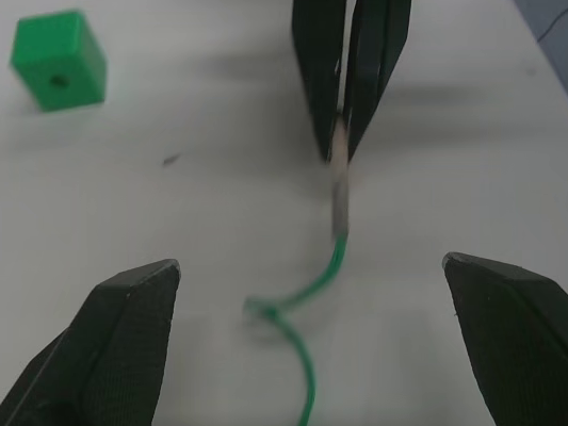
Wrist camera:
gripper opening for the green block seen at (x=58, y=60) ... 3.9 centimetres
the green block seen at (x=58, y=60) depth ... 16.4 centimetres
